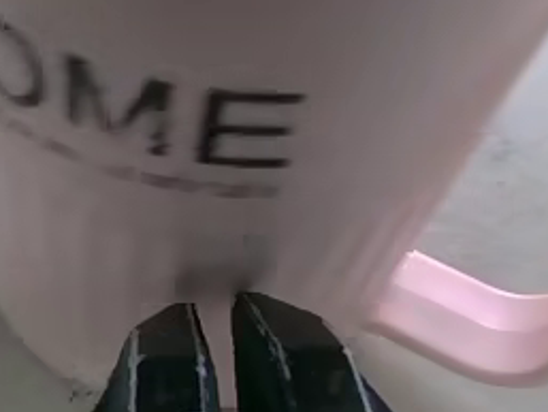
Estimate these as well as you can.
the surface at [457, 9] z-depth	76 millimeters.
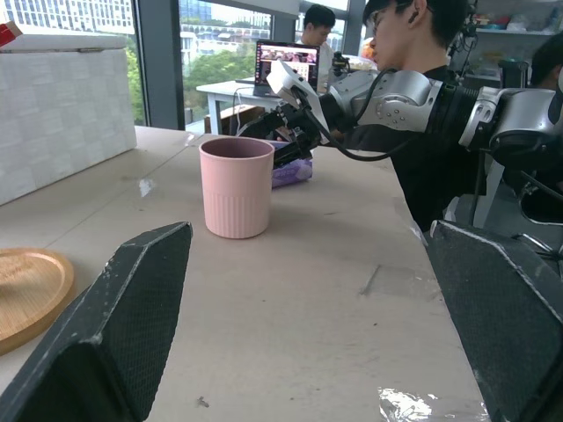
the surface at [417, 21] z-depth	797 millimeters.
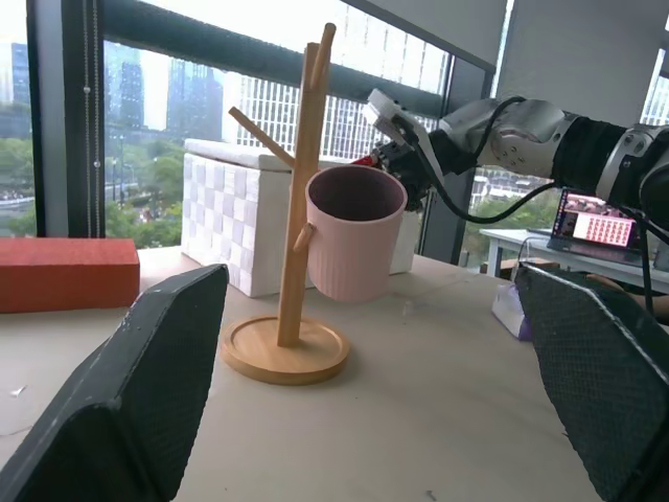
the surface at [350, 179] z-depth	362 millimeters.
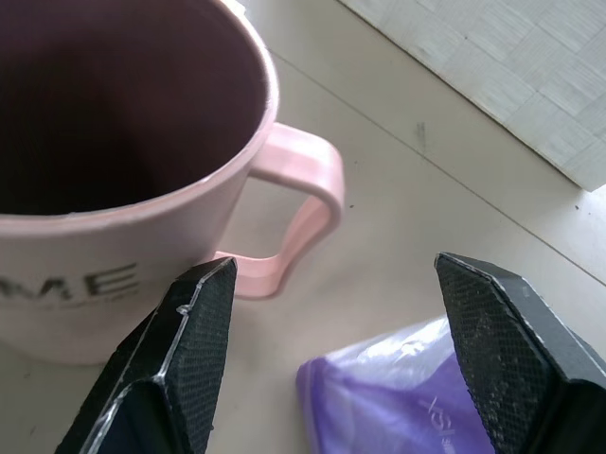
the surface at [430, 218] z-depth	225 millimeters.
